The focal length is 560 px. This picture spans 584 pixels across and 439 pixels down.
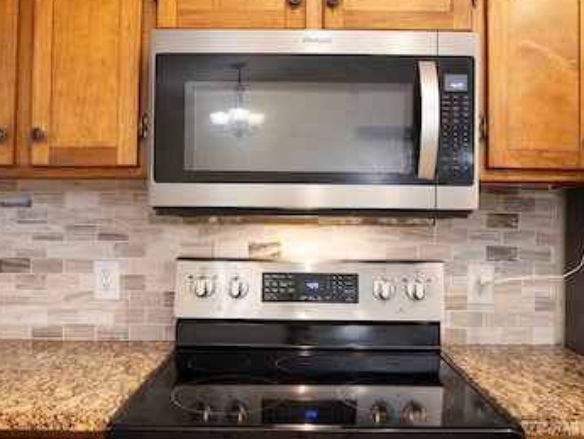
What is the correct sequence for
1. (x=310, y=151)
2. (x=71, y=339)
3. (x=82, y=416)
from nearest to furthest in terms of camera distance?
(x=82, y=416)
(x=310, y=151)
(x=71, y=339)

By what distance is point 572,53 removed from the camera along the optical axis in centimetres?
142

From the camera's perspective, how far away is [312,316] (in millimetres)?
1554

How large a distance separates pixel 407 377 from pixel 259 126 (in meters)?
0.73

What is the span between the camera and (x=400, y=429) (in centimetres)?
106

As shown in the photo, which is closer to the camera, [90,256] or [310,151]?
[310,151]

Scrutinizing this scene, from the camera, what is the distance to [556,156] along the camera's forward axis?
1414 mm

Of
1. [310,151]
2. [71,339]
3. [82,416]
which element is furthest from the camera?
[71,339]

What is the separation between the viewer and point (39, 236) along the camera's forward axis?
68.1 inches

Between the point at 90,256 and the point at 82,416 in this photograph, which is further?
the point at 90,256

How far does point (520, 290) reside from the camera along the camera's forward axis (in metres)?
1.73

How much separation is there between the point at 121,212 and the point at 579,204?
1368 mm

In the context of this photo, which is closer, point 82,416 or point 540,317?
point 82,416

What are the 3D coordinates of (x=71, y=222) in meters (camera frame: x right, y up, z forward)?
(-0.68, -0.01, 1.73)

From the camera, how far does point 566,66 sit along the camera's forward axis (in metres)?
1.42

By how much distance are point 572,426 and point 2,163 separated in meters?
1.43

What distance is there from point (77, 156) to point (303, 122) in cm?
58

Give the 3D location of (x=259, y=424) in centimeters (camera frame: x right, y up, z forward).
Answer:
(-6, -40, 107)

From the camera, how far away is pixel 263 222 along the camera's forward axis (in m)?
1.73

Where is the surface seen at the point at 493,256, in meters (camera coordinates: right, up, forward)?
(0.63, -0.12, 1.74)

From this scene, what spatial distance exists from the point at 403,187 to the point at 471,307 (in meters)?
0.59

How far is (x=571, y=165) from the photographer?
1.41 meters

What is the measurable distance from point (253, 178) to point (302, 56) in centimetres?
32
